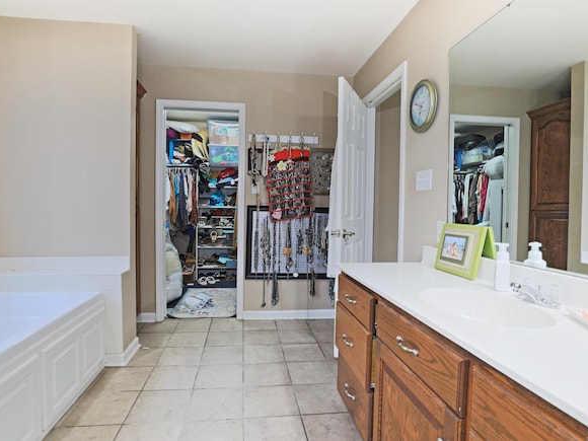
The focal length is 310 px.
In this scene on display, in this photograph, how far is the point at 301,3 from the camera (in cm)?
209

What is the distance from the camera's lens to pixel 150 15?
2.23 metres

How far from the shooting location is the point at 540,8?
1266mm

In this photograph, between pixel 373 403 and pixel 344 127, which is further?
pixel 344 127

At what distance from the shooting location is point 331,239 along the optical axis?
2.61 metres

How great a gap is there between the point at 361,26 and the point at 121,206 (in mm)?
2299

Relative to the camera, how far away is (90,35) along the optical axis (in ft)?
7.56

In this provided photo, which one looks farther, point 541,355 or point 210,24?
point 210,24

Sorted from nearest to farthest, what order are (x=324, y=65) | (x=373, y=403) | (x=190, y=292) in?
(x=373, y=403)
(x=324, y=65)
(x=190, y=292)

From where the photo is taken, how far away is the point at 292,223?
10.8 feet

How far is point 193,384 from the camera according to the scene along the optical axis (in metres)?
2.05

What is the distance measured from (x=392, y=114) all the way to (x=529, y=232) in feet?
6.72

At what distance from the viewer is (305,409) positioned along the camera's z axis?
72.0 inches

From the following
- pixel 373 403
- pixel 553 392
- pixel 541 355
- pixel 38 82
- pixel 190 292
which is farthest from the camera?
pixel 190 292

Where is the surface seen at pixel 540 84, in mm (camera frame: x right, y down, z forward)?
(941, -519, 1222)

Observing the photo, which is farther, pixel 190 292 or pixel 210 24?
pixel 190 292

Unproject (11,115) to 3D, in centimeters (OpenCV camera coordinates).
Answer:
(-210, -78, 223)

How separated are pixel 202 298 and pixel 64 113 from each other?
2.45m

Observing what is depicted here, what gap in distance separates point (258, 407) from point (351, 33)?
108 inches

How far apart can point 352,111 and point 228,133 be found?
7.47 ft

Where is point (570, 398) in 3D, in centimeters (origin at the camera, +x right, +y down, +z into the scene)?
(47, 31, 55)

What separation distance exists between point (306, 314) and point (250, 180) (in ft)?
5.06

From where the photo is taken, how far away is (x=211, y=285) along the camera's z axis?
4582 mm
